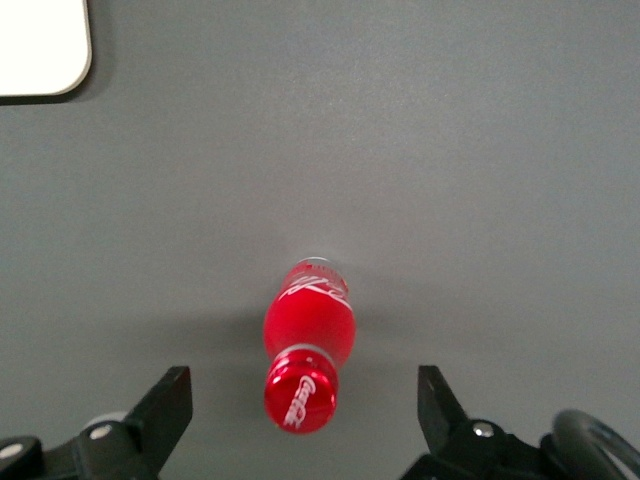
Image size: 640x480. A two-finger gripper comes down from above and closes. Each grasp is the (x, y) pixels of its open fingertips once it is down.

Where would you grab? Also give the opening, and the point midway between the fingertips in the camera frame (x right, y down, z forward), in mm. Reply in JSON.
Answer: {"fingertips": [[245, 358], [359, 364]], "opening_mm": 47, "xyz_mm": [-9, 50, 158]}

